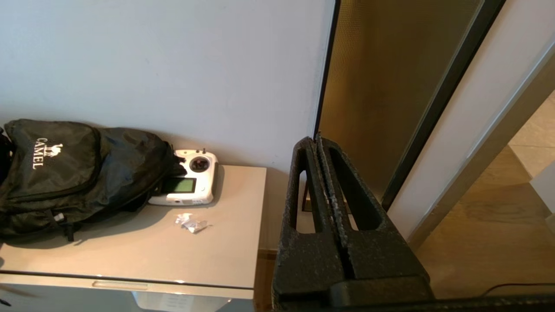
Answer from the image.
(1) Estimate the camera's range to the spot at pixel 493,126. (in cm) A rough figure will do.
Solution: 67
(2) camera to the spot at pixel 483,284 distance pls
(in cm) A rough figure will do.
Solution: 135
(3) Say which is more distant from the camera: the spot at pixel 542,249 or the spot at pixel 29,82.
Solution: spot at pixel 542,249
